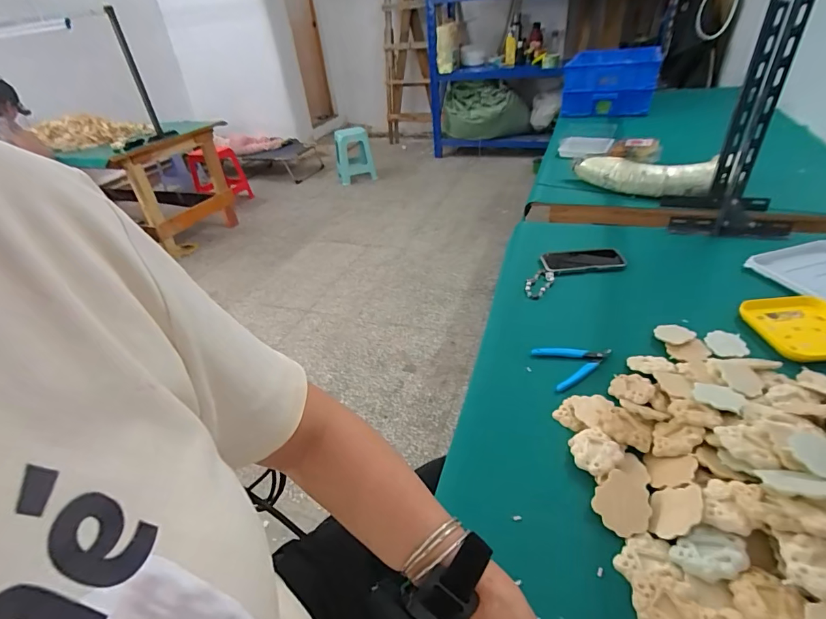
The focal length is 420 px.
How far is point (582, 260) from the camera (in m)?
0.933
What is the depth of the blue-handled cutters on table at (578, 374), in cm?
67.8
